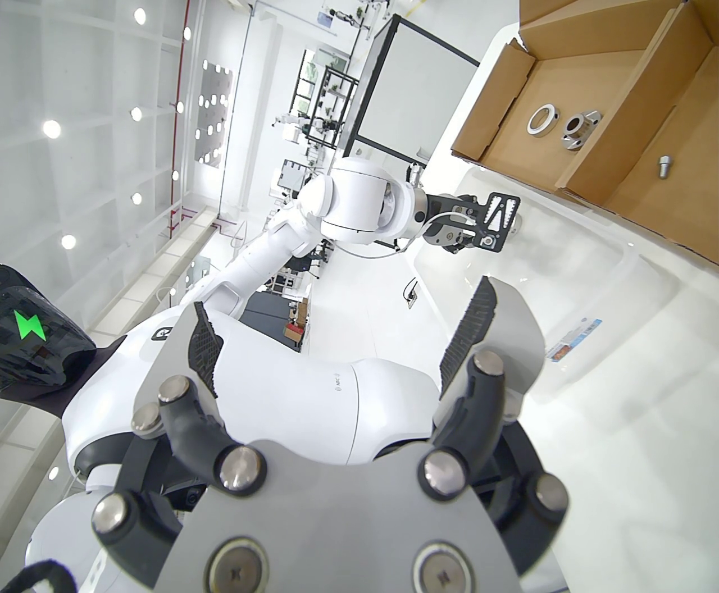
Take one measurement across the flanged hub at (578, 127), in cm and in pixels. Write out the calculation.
Physical size ~ 5.4 cm
Edges: (565, 147), (590, 111)
Size in pixels = sqrt((590 - 565)**2 + (147 - 111)**2) = 44 px
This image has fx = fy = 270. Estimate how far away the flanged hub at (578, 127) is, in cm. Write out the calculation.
Depth = focal length * physical size / size in pixels = 270 * 5.4 / 44 = 33.1 cm
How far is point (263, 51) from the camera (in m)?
5.50
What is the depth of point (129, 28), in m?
4.16
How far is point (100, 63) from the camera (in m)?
3.94
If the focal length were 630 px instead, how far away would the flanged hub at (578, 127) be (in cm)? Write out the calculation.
Depth = focal length * physical size / size in pixels = 630 * 5.4 / 44 = 77.3 cm
